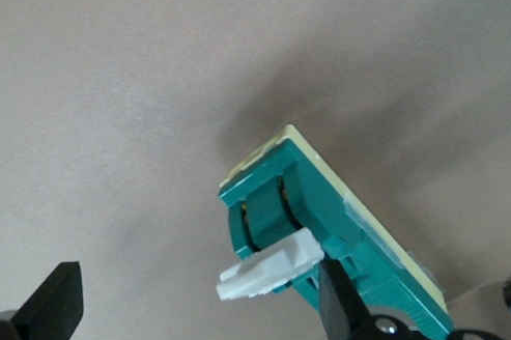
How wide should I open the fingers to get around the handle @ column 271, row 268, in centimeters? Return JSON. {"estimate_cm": 1.4}
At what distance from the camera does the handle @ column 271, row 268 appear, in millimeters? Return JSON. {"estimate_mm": 146}
